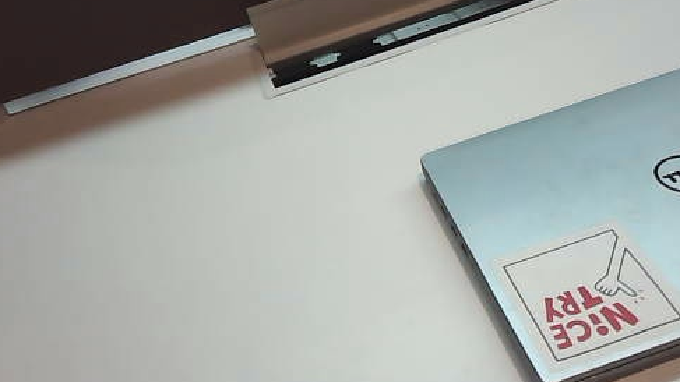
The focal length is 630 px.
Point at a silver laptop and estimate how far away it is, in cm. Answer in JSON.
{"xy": [637, 222], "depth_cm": 41.9}
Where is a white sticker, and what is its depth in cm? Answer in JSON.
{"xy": [589, 294], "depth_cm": 38.5}
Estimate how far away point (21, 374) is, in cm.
45.3
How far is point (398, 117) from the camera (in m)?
0.600
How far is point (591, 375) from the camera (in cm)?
35.2
